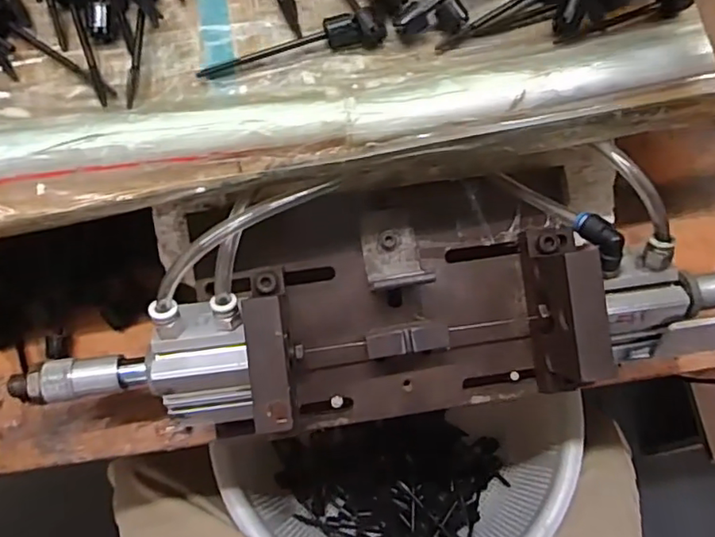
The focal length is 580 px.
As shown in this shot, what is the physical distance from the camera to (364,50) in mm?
319

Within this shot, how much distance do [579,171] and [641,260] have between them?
3.81 inches

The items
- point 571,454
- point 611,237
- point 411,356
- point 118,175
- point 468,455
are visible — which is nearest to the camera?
point 118,175

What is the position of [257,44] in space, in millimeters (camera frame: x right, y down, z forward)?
(-54, -121, 317)

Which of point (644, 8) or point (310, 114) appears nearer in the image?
point (310, 114)

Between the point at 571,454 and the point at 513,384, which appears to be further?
the point at 571,454

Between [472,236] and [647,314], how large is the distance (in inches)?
4.49

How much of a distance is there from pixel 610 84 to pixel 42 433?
407 mm

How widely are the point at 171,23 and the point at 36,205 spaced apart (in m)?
0.123

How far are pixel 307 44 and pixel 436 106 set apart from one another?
0.277 ft

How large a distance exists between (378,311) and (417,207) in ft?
0.237

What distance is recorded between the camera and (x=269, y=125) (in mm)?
282

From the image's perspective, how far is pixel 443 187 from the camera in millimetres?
379

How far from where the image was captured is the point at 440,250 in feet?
1.236

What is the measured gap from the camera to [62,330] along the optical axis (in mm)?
394

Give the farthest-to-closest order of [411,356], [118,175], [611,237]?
[411,356]
[611,237]
[118,175]

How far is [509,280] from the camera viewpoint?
0.377 metres

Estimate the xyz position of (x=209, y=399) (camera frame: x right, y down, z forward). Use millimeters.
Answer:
(-82, 73, 323)

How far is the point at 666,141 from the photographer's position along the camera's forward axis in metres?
0.452

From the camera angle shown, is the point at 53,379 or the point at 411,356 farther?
the point at 411,356

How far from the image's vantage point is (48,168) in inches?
11.02

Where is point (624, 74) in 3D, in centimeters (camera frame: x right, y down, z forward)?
(14.2, -10.3, 30.5)

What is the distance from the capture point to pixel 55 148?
0.278 metres
